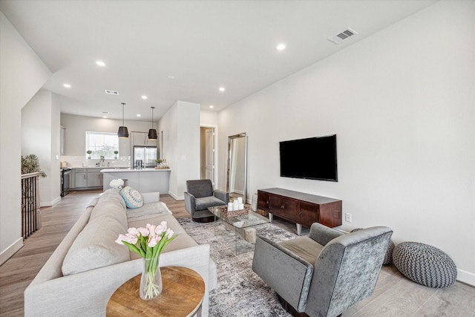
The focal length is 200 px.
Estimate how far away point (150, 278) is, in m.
1.021
